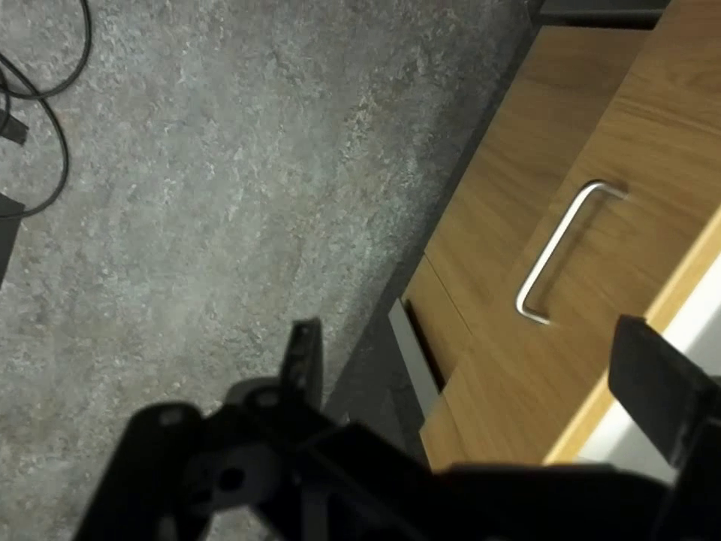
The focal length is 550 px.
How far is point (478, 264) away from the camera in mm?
875

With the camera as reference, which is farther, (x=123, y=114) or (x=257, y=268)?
(x=257, y=268)

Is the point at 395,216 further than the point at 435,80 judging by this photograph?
Yes

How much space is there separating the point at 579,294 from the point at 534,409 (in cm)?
8.3

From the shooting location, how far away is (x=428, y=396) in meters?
0.837

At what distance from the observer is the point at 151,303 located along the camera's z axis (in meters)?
1.204

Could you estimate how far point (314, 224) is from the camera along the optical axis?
1177 millimetres

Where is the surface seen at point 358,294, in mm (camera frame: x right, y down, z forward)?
(-5, 54, 1262)

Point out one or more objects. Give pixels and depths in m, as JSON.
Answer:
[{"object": "grey floor", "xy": [191, 188], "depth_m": 1.114}]

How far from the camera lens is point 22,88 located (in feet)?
3.281

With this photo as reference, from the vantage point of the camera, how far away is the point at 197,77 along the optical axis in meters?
1.030

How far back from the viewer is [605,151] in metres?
0.403

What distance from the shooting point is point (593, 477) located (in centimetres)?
9.5

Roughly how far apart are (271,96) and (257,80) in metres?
0.038

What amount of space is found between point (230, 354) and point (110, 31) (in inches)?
27.71

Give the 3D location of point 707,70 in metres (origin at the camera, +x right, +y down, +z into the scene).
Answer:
(0.211, -0.122, 0.338)

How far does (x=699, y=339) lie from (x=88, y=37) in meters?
1.040

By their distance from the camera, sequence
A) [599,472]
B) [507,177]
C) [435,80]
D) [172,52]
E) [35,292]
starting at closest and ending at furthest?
1. [599,472]
2. [507,177]
3. [172,52]
4. [435,80]
5. [35,292]
